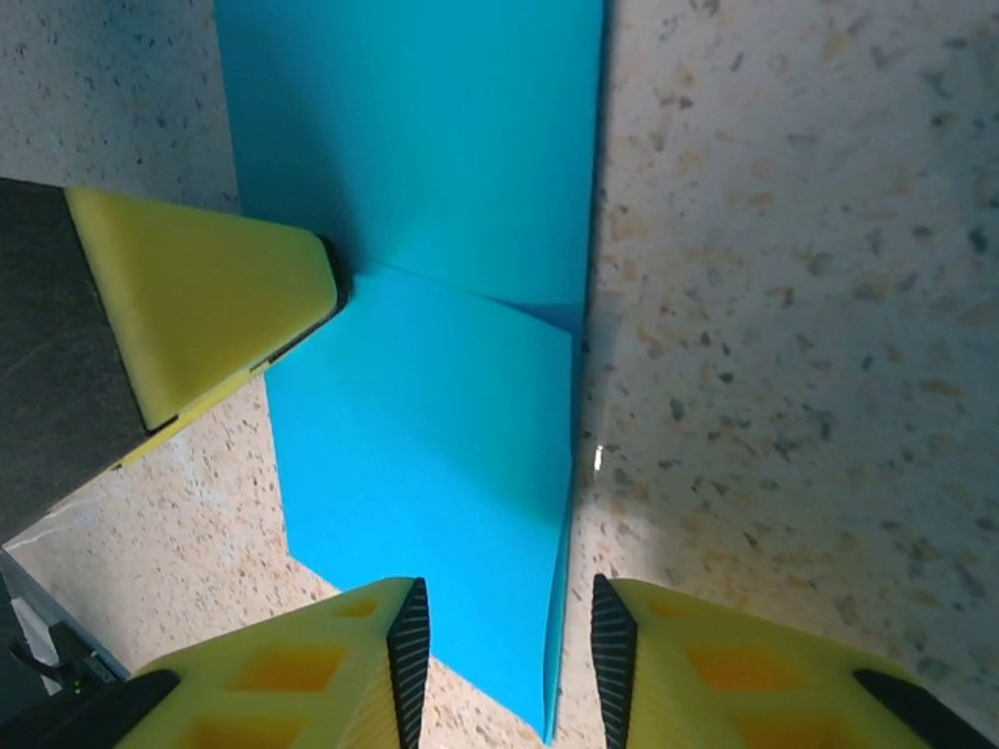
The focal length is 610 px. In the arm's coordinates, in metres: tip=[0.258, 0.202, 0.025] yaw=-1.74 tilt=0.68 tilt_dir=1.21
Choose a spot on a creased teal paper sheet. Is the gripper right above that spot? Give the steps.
Creased teal paper sheet: pixel (422, 131)
Where the gripper would land: (578, 548)
Gap right in the picture ≈ -0.031 m
Gap up in the picture ≈ 0.070 m
Picture right, in the arm's axes = (cos(yaw), sin(yaw)) = (cos(-1.74), sin(-1.74)) = (-0.168, -0.986)
Picture up, in the arm's axes = (-sin(yaw), cos(yaw)) = (0.986, -0.168)
Move = gap right × picture right + gap up × picture up = -0.031 × (-0.168, -0.986) + 0.070 × (0.986, -0.168) = (0.074, 0.019) m
New position = tip + move = (0.258, 0.202) + (0.074, 0.019) = (0.332, 0.221) m
Length of the move = √(0.074² + 0.019²) = 0.076 m
Lined up (within 0.02 m)? 0.076 ≥ 0.02, so no
